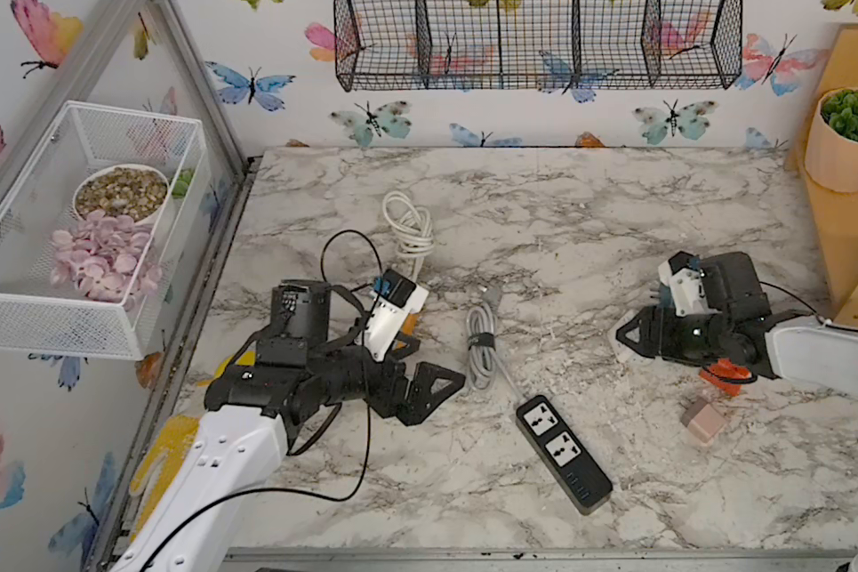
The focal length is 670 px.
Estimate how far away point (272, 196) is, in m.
1.190
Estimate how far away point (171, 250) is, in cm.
71.3
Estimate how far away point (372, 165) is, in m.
1.233
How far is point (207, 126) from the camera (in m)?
1.163
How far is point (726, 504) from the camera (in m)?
0.851
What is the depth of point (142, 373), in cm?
98.4
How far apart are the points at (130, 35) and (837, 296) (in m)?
1.079
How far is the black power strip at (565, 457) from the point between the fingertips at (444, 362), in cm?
20.9
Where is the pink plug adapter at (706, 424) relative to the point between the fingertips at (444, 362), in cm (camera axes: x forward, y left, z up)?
10.2, -33.9, -10.4
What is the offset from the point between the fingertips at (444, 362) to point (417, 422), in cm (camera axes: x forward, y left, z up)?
-9.3, 1.7, -4.4
